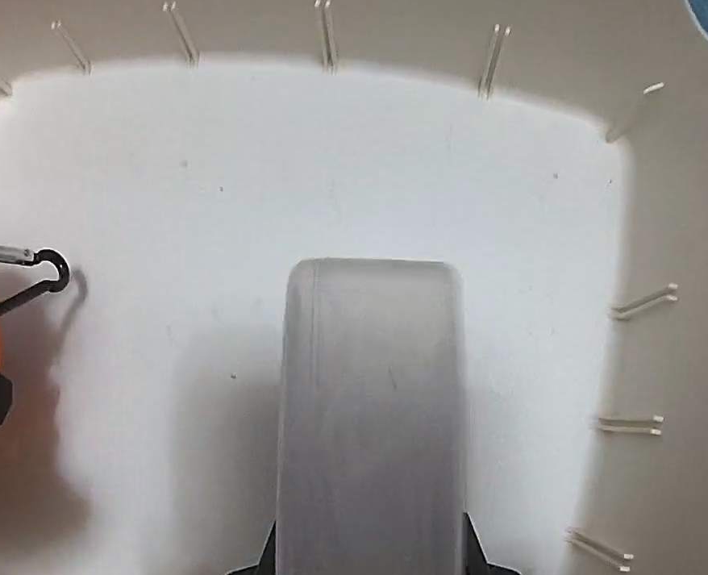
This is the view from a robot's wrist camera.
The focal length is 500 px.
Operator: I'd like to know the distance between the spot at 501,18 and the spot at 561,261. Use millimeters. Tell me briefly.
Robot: 84 mm
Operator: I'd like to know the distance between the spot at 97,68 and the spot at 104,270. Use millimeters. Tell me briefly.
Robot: 104 mm
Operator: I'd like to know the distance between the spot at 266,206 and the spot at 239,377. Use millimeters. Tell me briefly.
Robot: 59 mm
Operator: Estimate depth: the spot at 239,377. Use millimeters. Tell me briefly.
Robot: Somewhere near 154 mm.
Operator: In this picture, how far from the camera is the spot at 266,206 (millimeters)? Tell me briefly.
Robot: Around 169 mm.
